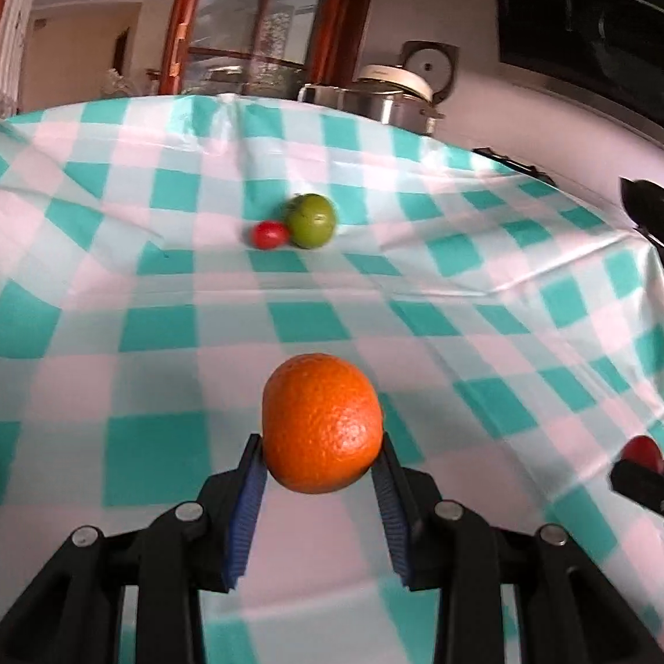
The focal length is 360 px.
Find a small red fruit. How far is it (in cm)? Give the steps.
Location: (269, 234)
Edge pixels: (250, 235), (289, 235)
Apparent size = 289 - 250 = 39 px
Physical size ~ 4.2 cm
Depth = focal length * physical size / apparent size = 360 * 4.2 / 39 = 38.8 cm
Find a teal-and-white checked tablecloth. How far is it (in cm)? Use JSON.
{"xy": [160, 323], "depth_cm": 24.4}
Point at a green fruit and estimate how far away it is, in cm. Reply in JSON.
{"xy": [312, 219], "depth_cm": 36.3}
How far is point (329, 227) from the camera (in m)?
0.377
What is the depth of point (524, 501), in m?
0.175
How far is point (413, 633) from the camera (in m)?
0.113
